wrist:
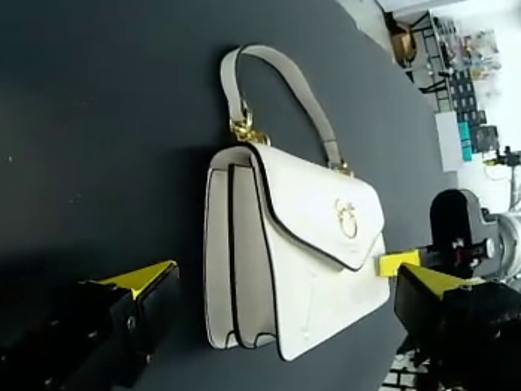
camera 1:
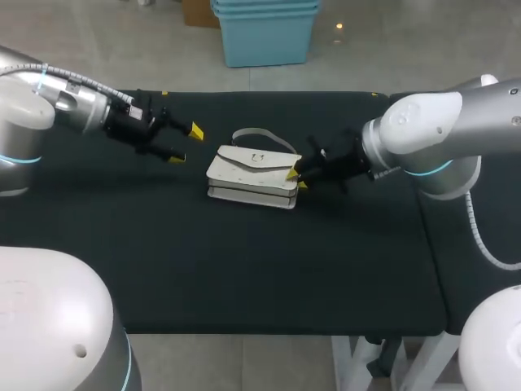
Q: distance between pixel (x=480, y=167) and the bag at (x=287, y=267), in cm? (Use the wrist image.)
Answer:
596.7
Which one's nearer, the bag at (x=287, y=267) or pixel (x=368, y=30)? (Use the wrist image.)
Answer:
bag at (x=287, y=267)
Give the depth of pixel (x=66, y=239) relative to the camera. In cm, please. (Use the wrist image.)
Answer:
14.0
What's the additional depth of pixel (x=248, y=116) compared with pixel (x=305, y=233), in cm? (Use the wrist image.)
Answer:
3.6
